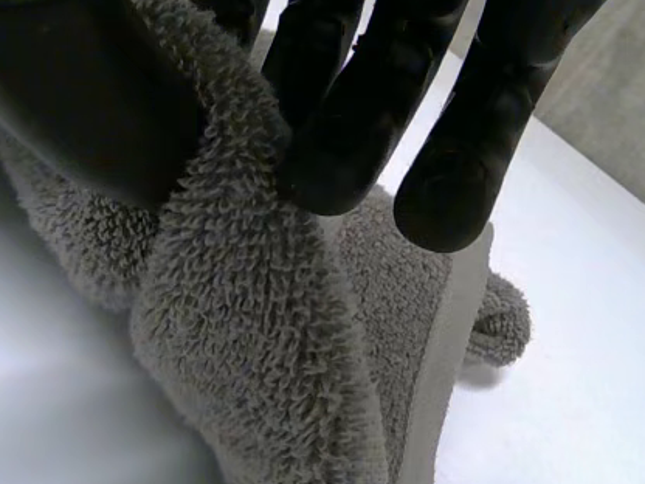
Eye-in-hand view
Estimate the true distance between the spot at (608,38) and the spot at (520,191). No need to be exact.
=> 24 cm
I'd like to know the distance between the spot at (576,157) and the spot at (611,203). No need to be exact.
=> 8 cm
Judging from the image, how far is the spot at (588,284) from the spot at (543,121)? No need to be exact.
=> 30 cm
From the viewpoint of this shot, is the spot at (611,203) under 50 cm away?
=> nope
Along the viewing direction, how far away is the spot at (616,298)? No need to be exact.
=> 49 cm
